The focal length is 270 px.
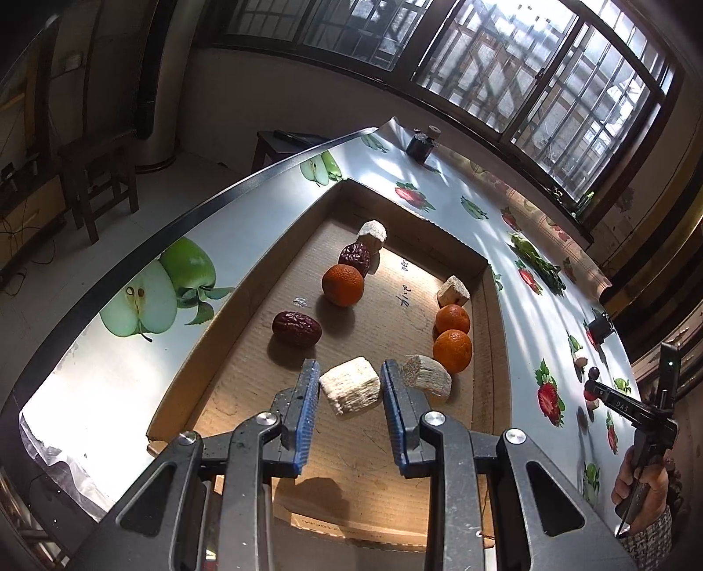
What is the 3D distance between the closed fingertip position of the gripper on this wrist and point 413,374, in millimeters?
55

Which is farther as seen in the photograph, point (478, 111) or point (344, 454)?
point (478, 111)

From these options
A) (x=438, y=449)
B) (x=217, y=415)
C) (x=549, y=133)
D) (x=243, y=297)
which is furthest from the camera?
(x=549, y=133)

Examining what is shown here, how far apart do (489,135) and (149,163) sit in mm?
1997

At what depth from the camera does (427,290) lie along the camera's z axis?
26.8cm

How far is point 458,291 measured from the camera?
0.250 meters

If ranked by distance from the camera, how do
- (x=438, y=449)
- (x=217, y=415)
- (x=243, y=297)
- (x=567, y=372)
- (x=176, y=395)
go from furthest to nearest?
(x=567, y=372), (x=243, y=297), (x=217, y=415), (x=176, y=395), (x=438, y=449)

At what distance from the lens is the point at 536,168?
106.7 centimetres

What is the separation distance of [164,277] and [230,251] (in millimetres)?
58

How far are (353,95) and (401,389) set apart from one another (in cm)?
138.4

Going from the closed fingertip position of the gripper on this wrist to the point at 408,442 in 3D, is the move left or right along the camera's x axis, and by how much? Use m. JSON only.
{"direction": "right", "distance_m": 0.018}

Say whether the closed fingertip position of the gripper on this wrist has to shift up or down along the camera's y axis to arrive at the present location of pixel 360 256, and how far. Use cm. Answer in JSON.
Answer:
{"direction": "up", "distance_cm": 6.7}

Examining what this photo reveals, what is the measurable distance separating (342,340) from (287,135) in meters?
1.153

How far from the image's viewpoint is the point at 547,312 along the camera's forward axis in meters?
0.379

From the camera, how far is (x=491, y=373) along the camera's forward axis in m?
0.208

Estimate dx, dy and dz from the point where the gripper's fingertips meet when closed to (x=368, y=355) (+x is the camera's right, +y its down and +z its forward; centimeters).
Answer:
(1.3, 0.8, 6.3)

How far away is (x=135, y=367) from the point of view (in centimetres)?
11.7

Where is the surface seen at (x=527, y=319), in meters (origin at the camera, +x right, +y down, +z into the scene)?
(0.258, 0.034, 0.332)

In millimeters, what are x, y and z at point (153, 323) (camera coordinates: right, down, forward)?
(-123, 17, 136)

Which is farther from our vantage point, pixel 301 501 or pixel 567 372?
pixel 567 372

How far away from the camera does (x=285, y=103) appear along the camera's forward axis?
114.3cm

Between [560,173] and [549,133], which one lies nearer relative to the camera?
[549,133]

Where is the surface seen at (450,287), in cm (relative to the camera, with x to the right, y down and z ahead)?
(9.8, -0.9, 25.4)

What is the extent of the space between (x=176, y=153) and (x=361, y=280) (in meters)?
2.053

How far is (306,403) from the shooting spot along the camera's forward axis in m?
0.089

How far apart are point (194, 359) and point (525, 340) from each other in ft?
1.171

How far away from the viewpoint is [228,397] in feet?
0.454
